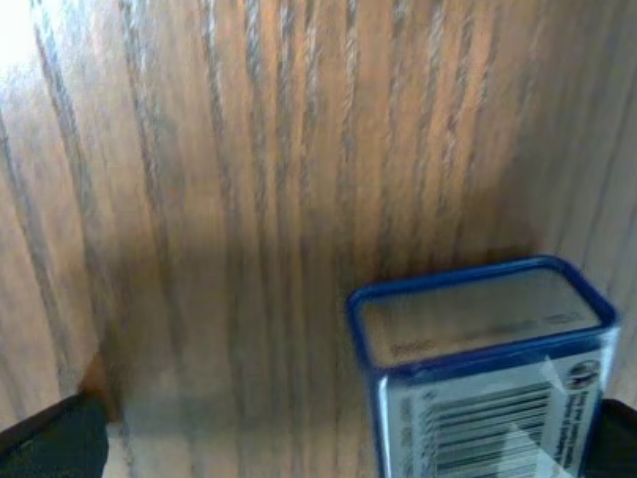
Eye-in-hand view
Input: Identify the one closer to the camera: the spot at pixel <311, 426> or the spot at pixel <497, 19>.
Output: The spot at pixel <497, 19>.
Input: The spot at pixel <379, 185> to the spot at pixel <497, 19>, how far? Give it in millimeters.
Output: Roughly 29 mm.
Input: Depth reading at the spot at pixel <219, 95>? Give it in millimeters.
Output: Roughly 72 mm.
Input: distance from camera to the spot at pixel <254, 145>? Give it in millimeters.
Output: Roughly 76 mm.
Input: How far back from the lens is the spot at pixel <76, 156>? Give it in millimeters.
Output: Roughly 74 mm.
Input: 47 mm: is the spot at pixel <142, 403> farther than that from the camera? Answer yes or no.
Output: Yes.
